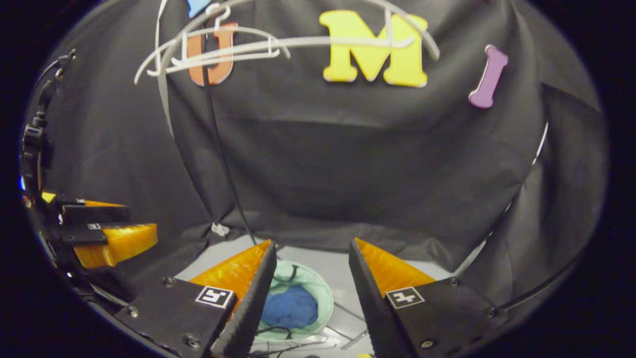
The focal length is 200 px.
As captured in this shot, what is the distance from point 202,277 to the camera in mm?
89

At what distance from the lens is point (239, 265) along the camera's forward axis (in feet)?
0.36

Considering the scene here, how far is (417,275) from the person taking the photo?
0.10m

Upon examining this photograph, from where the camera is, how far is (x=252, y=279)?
97 mm

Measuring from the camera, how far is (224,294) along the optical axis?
0.238 feet

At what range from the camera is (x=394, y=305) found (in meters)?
0.07

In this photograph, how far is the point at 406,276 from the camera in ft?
0.32
